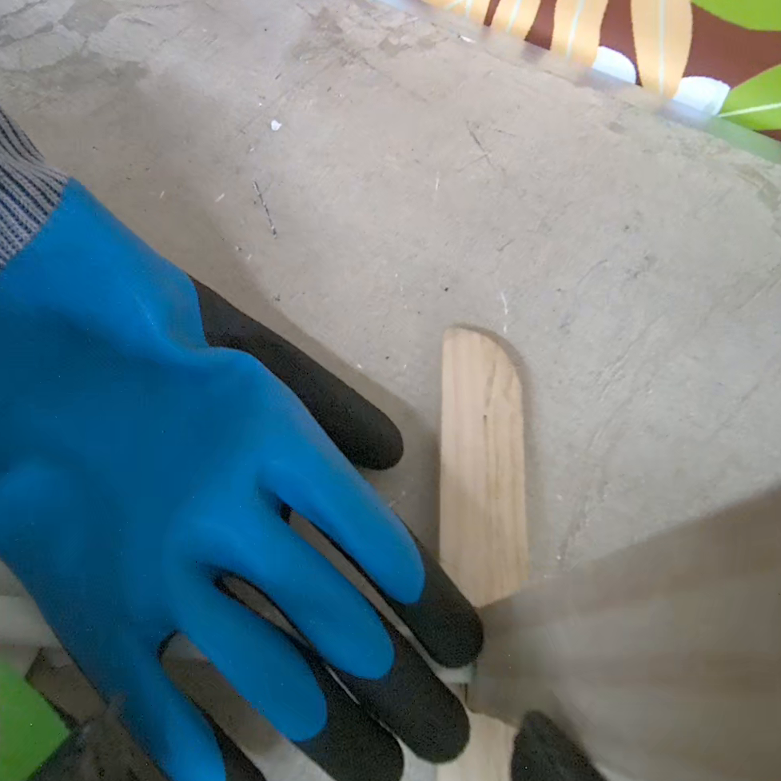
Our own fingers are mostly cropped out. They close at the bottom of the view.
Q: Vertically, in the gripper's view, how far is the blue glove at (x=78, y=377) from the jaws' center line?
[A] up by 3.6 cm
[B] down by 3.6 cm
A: A
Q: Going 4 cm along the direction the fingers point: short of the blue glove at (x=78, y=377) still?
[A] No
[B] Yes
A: B
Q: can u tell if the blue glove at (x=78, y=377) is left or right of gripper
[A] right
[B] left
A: B
